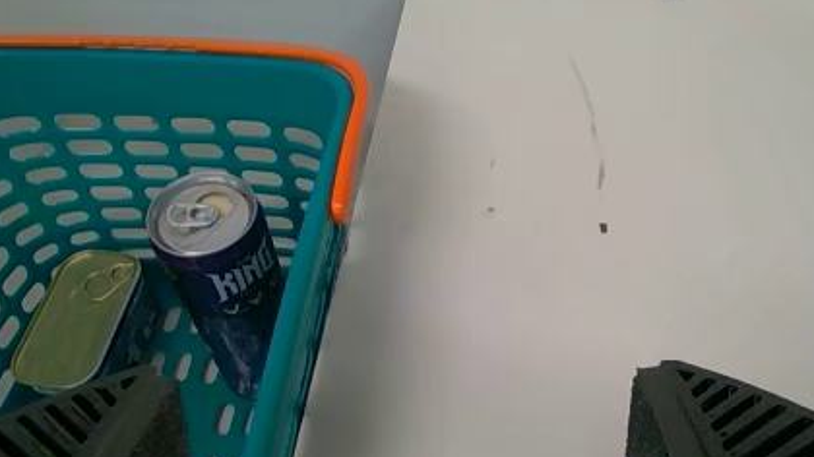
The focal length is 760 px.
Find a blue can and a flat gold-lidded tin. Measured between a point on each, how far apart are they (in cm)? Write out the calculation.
Blue can: pixel (218, 281), depth: about 37.4 cm
Flat gold-lidded tin: pixel (82, 320), depth: about 46.9 cm
Offset across the image: about 11.7 cm
Depth offset = 46.9 - 37.4 = 9.5 cm
Straight-line distance = sqrt(offset across the image^2 + depth offset^2) = sqrt(11.7^2 + 9.5^2) = 15.1 cm
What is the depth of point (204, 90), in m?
0.42
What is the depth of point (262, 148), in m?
0.44
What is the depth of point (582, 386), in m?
0.34
